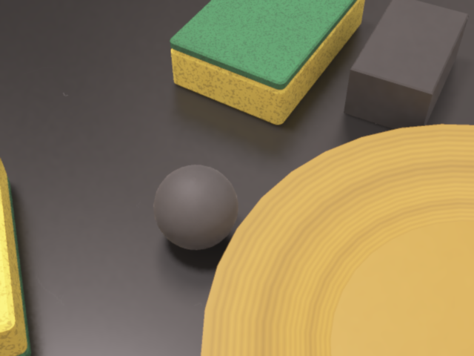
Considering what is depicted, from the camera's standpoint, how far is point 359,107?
15.07 inches

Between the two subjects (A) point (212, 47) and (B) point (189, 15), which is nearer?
(A) point (212, 47)

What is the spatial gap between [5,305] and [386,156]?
0.196 meters

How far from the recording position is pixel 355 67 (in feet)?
1.205

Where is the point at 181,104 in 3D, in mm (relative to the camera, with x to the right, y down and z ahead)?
(-32, -43, 398)

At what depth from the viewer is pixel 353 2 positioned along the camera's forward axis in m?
0.413

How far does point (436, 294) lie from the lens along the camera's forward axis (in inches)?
12.16

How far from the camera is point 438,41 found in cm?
38.2

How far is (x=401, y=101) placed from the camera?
367mm

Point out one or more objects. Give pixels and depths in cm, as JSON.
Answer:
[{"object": "block", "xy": [404, 64], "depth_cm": 36.9}]

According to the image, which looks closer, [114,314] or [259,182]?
[114,314]

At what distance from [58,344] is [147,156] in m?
0.115

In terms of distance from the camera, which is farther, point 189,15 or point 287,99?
point 189,15

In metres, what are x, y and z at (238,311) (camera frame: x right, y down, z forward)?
(0.000, 0.057, 0.291)

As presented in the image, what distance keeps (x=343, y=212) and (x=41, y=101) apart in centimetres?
19.0

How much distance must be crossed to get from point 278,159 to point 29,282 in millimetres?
142

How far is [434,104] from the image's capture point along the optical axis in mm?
391

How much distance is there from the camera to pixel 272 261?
0.310 metres
